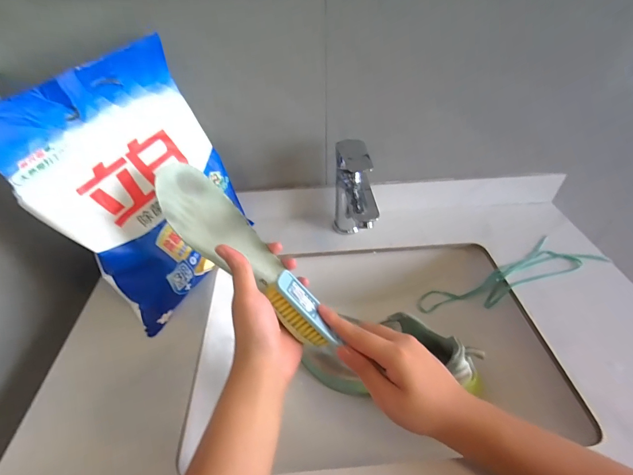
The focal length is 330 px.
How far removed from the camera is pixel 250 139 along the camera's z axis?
1.776ft

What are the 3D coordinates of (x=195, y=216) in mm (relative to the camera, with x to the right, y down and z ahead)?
(-139, -24, 383)

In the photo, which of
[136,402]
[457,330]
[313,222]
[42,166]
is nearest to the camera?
[42,166]

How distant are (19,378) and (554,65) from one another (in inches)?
38.21

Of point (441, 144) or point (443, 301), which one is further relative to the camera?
point (441, 144)

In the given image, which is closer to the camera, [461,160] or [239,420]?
[239,420]

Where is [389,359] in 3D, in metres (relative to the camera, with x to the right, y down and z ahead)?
(0.069, 0.117, 0.317)

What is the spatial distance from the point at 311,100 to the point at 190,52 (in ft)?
0.61

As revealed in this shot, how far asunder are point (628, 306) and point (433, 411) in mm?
349

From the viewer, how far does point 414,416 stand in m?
0.30

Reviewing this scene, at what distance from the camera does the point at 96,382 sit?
1.297 ft

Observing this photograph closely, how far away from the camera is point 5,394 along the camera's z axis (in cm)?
41.5

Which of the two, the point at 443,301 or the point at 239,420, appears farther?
the point at 443,301

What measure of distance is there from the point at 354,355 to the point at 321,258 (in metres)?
0.23

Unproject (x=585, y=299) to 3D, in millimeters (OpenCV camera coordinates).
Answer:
(371, 86, 456)

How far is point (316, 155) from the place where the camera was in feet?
1.79

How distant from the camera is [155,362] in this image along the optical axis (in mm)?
418

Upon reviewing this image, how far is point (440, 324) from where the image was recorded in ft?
1.84

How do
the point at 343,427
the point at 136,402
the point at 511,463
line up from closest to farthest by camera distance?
the point at 511,463 < the point at 136,402 < the point at 343,427

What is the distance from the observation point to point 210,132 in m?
0.54

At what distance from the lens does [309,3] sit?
41.9 cm

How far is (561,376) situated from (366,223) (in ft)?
0.96

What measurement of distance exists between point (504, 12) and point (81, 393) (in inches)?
31.68
